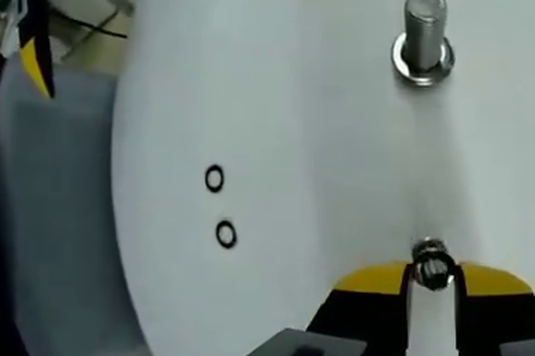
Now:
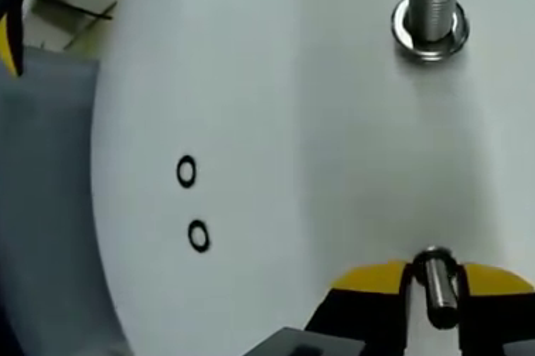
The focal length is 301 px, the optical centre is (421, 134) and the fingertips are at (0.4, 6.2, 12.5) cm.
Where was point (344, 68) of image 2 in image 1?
[351, 92]
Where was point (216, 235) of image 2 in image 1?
[242, 233]
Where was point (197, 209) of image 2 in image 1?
[225, 211]
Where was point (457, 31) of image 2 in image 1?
[445, 60]
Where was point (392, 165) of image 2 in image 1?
[394, 175]
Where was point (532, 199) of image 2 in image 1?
[513, 204]
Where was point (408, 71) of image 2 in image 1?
[405, 94]
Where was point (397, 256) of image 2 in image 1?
[397, 257]
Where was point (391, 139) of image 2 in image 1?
[392, 152]
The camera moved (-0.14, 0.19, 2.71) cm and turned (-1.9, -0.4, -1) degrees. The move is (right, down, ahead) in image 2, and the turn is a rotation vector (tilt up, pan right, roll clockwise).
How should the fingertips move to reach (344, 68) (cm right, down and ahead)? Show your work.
In image 1: (351, 92)
Lens distortion: small
With the camera's turn undone = (351, 92) rotated by (1.9, 0.4, 1) degrees = (354, 81)
Disparity in y = 81 - 68 = 13 px
Pixels from centre = 81 - 134 = -53 px
Depth = (focal length · move down - pixels from centre · move ahead) / disparity = (301 · 0.19 - (-53) · 2.71) / 13 = (57.19 - (-143.63)) / 13 = 200.82 / 13 = 15.4 cm
Right of the camera ≈ -4.1 cm
Down from the camera ≈ -3.6 cm
From the fingertips = (right, down, depth) - fingertips = (-4.1, -3.6, 15.4) - (0.4, 6.2, 12.5) = (-4.5, -9.8, 2.9) cm
Is that point where the fingertips would close? no
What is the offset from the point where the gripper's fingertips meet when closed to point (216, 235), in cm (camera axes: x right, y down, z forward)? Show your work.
In image 1: (242, 233)
Lens distortion: too large to triangulate
Depth by eye ≈ 13.0 cm
Right of the camera ≈ -11.2 cm
Down from the camera ≈ 5.5 cm
From the fingertips = (right, down, depth) - fingertips = (-11.2, 5.5, 13.0) - (0.4, 6.2, 12.5) = (-11.6, -0.7, 0.5) cm
Is that point where the fingertips would close? no
